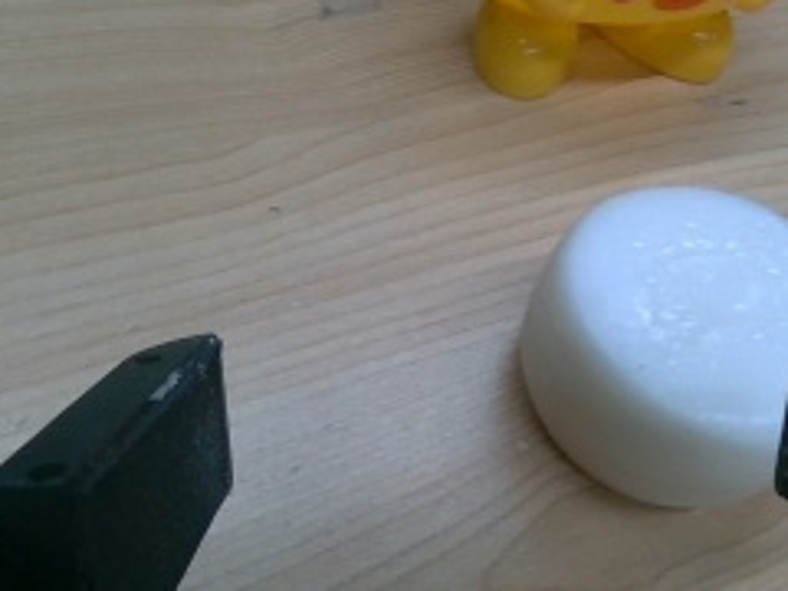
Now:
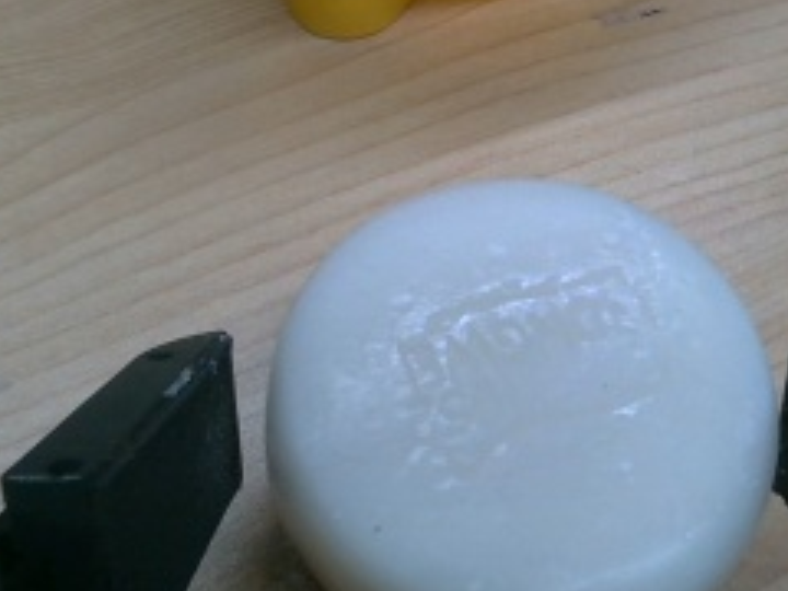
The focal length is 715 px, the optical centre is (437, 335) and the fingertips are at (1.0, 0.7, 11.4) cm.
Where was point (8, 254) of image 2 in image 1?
[298, 219]
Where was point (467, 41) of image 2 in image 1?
[608, 108]
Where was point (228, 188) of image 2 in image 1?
[449, 191]
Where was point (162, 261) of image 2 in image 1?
[408, 234]
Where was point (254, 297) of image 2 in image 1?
[476, 264]
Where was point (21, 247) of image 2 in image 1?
[307, 215]
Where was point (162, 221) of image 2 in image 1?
[405, 208]
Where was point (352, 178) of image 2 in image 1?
[536, 193]
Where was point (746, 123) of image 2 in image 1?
out of view
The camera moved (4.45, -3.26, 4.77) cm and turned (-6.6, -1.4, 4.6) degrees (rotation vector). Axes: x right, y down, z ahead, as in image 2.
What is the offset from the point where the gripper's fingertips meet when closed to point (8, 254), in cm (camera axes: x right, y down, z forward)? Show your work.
Same point in image 1: (298, 219)
Lens distortion: small
Without the rotation = (298, 219) rotated by (6.6, 1.4, -4.6) degrees = (300, 145)
Shift in x = 300 − 8 = 292 px
Pixels from centre = 300 − 437 = -137 px
Depth = (focal length × move right − pixels from centre × move ahead) ÷ shift = (715 × 4.45 − (-137) × 4.77) ÷ 292 = (3181.75 − (-653.49)) ÷ 292 = 3835.24 ÷ 292 = 13.1 cm
Right of the camera = (x − centre x) × depth ÷ focal length = (8 − 437) × 13.1 ÷ 715 = -7.9 cm
Down from the camera = (y − centre y) × depth ÷ focal length = (254 − 335) × 13.1 ÷ 715 = -1.5 cm
Offset = (right, down, depth) − fingertips = (-7.9, -1.5, 13.1) − (1.0, 0.7, 11.4) = (-8.9, -2.2, 1.7) cm
Between the fingers? no
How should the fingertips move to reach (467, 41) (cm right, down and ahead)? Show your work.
Same point in image 1: (608, 108)
Lens distortion: small
Without the rotation = (608, 108) rotated by (6.6, 1.4, -4.6) degrees = (612, -3)
Shift in x = 612 − 467 = 145 px
Pixels from centre = 612 − 437 = 175 px
Depth = (focal length × move right − pixels from centre × move ahead) ÷ shift = (715 × 4.45 − 175 × 4.77) ÷ 145 = (3181.75 − 834.75) ÷ 145 = 2347 ÷ 145 = 16.2 cm
Right of the camera = (x − centre x) × depth ÷ focal length = (467 − 437) × 16.2 ÷ 715 = 0.7 cm
Down from the camera = (y − centre y) × depth ÷ focal length = (41 − 335) × 16.2 ÷ 715 = -6.7 cm
Offset = (right, down, depth) − fingertips = (0.7, -6.7, 16.2) − (1.0, 0.7, 11.4) = (-0.3, -7.4, 4.8) cm
Between the fingers? no
